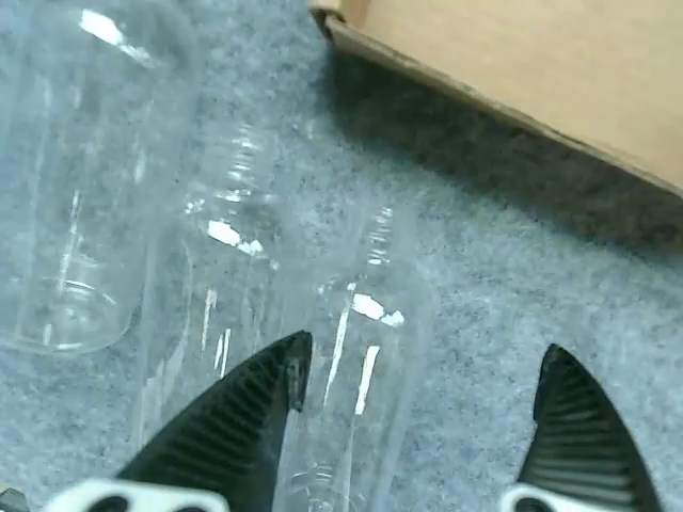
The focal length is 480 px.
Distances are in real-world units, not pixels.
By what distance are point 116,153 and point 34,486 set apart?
0.141 metres

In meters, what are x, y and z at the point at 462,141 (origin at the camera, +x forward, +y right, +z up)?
(0.144, 0.033, 0.034)

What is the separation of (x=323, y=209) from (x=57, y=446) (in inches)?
5.49

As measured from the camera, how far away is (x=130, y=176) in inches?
5.96

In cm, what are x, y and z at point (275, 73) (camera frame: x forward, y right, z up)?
(14.1, -2.3, 5.4)

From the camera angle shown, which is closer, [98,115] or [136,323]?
[98,115]

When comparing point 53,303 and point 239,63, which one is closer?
point 239,63

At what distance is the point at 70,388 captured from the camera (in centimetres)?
17.6

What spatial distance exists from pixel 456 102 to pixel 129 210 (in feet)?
0.351

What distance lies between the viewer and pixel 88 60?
0.142 metres

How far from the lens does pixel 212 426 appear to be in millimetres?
87

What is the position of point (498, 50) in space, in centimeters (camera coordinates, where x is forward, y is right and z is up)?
(13.5, 4.1, 5.8)

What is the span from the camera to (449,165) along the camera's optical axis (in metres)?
0.146

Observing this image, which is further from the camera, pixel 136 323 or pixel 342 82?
pixel 136 323

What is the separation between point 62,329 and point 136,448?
5.3 centimetres

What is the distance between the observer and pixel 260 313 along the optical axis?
164mm

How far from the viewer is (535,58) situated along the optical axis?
13.5 cm

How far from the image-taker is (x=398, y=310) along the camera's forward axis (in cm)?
16.1

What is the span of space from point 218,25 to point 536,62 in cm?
9.1

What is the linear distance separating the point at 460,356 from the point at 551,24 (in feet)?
0.346

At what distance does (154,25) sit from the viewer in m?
0.138
